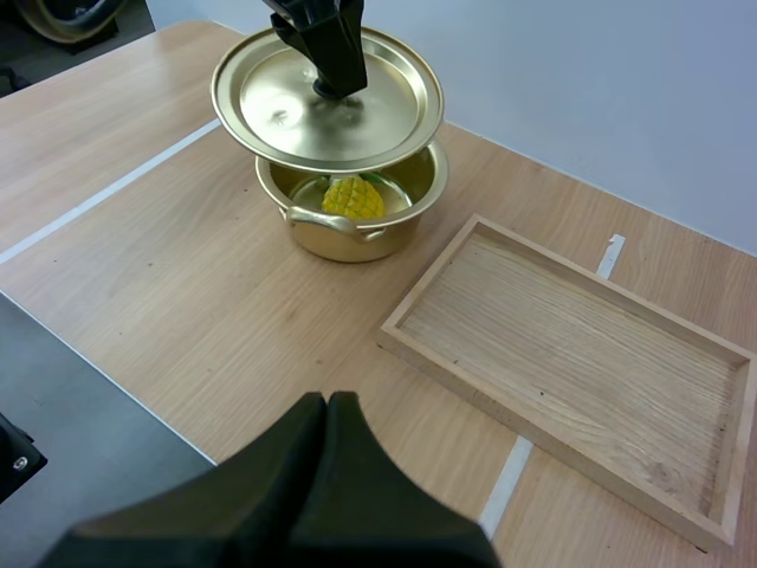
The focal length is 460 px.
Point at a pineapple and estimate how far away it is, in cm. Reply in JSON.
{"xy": [353, 197], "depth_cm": 39.0}
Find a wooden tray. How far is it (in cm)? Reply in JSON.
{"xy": [568, 326], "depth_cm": 38.3}
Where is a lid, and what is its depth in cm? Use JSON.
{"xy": [285, 107], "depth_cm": 32.6}
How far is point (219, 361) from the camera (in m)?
0.35
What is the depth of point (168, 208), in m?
0.44
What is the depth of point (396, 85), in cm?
35.5
